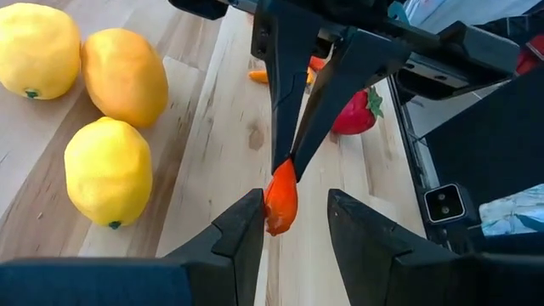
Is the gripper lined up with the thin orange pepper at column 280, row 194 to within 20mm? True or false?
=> true
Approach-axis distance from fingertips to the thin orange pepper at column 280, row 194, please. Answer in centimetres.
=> 0.6cm
